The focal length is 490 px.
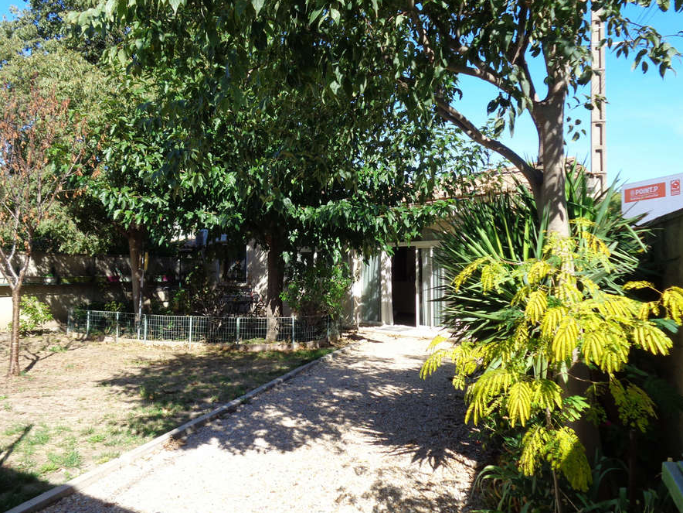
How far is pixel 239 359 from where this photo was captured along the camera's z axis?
9.90 m

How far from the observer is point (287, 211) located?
29.9ft

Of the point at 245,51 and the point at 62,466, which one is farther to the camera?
the point at 62,466

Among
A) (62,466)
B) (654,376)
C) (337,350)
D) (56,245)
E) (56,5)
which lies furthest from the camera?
(56,5)

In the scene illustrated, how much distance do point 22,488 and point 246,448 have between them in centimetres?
205

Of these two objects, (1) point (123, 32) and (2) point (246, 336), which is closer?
(2) point (246, 336)

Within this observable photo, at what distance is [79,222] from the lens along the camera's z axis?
39.2ft

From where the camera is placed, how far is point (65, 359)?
9505 mm

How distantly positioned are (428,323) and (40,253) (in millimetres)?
10745

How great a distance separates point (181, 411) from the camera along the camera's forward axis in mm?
6417

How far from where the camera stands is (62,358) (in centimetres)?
956

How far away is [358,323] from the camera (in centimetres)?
1411

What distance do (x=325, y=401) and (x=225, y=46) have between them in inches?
195

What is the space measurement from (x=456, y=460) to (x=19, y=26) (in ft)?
75.9

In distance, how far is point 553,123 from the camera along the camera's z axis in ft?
13.0

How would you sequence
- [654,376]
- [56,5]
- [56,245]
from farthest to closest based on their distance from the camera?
[56,5] → [56,245] → [654,376]

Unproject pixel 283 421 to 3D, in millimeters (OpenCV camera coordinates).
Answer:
(-728, 2066, 6271)

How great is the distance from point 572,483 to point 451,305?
2383 mm

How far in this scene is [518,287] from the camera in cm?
367

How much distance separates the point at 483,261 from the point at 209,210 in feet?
25.3

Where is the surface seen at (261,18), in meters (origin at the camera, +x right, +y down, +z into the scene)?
(-0.59, -1.73, 3.54)

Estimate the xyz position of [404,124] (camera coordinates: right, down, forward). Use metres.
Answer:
(0.76, -1.60, 5.93)

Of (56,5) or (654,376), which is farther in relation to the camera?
(56,5)
